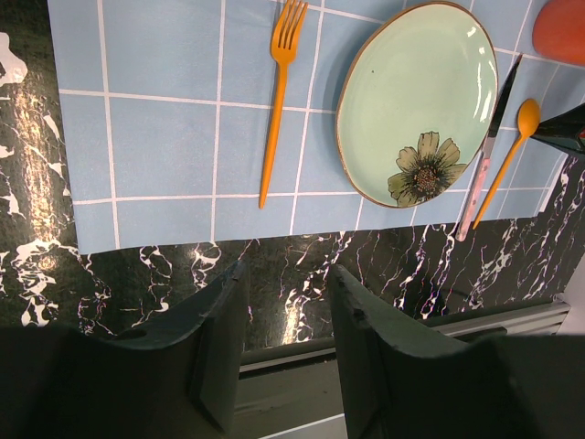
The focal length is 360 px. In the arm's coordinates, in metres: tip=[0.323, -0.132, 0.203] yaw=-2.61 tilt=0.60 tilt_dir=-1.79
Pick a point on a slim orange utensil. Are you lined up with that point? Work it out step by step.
Slim orange utensil: at (287, 31)
Spot straight below the gripper: (197, 158)
Error right in the image ≈ 0.080 m
Error up in the image ≈ 0.099 m
Image right, in the arm's axes = (cos(yaw), sin(yaw)) = (cos(-2.61), sin(-2.61)) = (-0.862, -0.507)
Image up, in the arm's axes = (-sin(yaw), cos(yaw)) = (0.507, -0.862)
Move = error right × image right + error up × image up = 0.080 × (-0.862, -0.507) + 0.099 × (0.507, -0.862) = (-0.019, -0.126) m
Goal = tip + move = (0.323, -0.132) + (-0.019, -0.126) = (0.304, -0.258) m
Distance to move = √((-0.019)² + (-0.126)²) = 0.127 m
Lined up (within 0.02 m)? 0.127 ≥ 0.02, so no
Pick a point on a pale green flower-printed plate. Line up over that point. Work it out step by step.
Pale green flower-printed plate: at (419, 95)
Spot straight below the gripper: (197, 158)
Error right in the image ≈ 0.224 m
Error up in the image ≈ 0.046 m
Image right, in the arm's axes = (cos(yaw), sin(yaw)) = (cos(-2.61), sin(-2.61)) = (-0.862, -0.507)
Image up, in the arm's axes = (-sin(yaw), cos(yaw)) = (0.507, -0.862)
Move = error right × image right + error up × image up = 0.224 × (-0.862, -0.507) + 0.046 × (0.507, -0.862) = (-0.170, -0.153) m
Goal = tip + move = (0.323, -0.132) + (-0.170, -0.153) = (0.153, -0.285) m
Distance to move = √((-0.170)² + (-0.153)²) = 0.229 m
Lined up to begin with (within 0.02 m)? 0.229 ≥ 0.02, so no
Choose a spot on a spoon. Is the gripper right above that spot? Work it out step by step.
Spoon: at (528, 114)
Spot straight below the gripper: (197, 158)
Error right in the image ≈ 0.405 m
Error up in the image ≈ 0.020 m
Image right, in the arm's axes = (cos(yaw), sin(yaw)) = (cos(-2.61), sin(-2.61)) = (-0.862, -0.507)
Image up, in the arm's axes = (-sin(yaw), cos(yaw)) = (0.507, -0.862)
Move = error right × image right + error up × image up = 0.405 × (-0.862, -0.507) + 0.020 × (0.507, -0.862) = (-0.339, -0.223) m
Goal = tip + move = (0.323, -0.132) + (-0.339, -0.223) = (-0.016, -0.355) m
Distance to move = √((-0.339)² + (-0.223)²) = 0.406 m
Lined up (within 0.02 m)? 0.406 ≥ 0.02, so no
